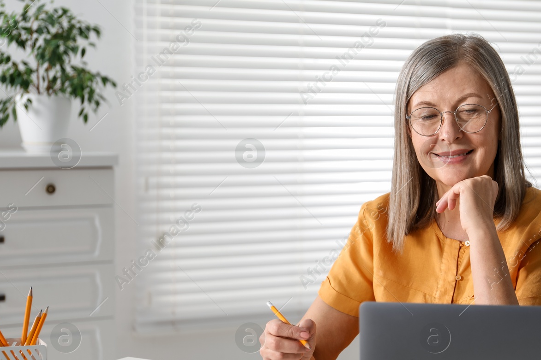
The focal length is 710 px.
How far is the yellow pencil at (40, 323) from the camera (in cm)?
129.2
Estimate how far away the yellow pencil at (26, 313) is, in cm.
131.0
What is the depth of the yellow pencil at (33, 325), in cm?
129.5
